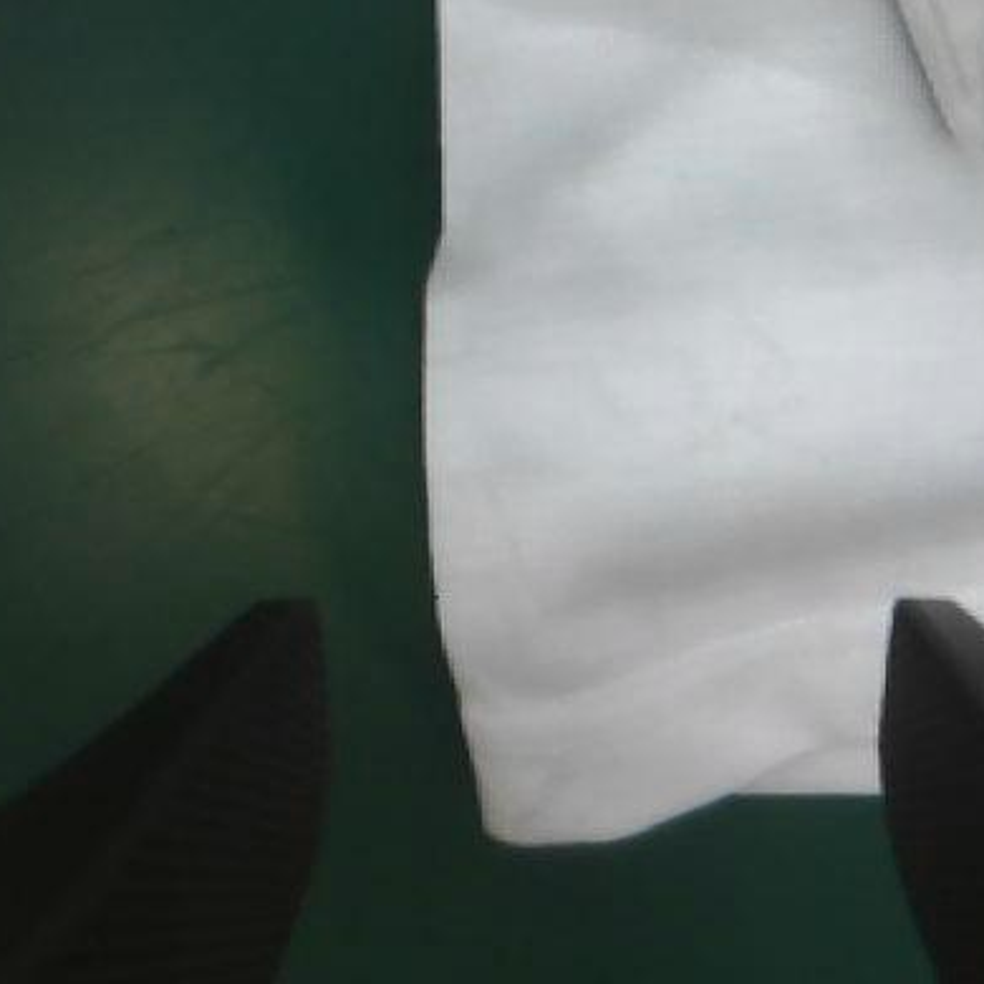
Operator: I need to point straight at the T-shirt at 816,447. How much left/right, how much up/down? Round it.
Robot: Move the gripper 3 cm to the right and 0 cm up.
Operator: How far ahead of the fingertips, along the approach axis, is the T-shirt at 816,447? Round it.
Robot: Looks like 4 cm.
